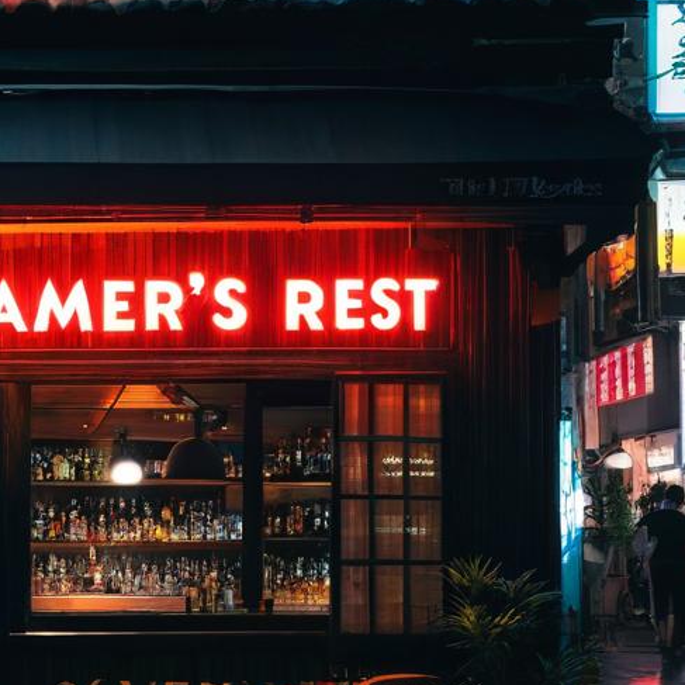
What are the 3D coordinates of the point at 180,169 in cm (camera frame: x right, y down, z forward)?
(-92, -98, 1237)

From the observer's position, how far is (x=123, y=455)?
13.6 m

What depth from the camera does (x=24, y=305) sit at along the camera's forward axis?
43.4 feet

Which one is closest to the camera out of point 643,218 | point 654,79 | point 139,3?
point 139,3

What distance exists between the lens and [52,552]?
13448 mm

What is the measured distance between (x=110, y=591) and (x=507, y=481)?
100 inches

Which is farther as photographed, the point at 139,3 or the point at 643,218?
the point at 643,218

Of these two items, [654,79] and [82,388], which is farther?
[654,79]

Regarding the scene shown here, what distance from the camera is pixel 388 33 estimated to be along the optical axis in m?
13.2

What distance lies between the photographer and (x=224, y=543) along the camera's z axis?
13.6m

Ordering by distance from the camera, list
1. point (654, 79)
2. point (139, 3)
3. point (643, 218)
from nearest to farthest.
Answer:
1. point (139, 3)
2. point (654, 79)
3. point (643, 218)

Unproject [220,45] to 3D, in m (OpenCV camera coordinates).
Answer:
(-0.74, -1.79, 13.18)

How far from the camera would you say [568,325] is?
38.7m

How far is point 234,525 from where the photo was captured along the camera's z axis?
13.6 metres

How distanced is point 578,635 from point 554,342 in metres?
1.81

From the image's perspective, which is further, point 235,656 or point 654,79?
point 654,79

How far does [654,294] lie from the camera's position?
1417 inches

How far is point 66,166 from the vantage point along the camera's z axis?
12348mm

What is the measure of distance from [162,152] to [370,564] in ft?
9.31

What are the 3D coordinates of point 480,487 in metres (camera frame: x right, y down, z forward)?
(0.84, 0.88, 13.37)

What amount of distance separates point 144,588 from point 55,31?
3.48 metres

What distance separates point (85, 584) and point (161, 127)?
2909 mm

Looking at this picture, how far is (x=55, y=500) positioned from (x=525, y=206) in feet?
11.4
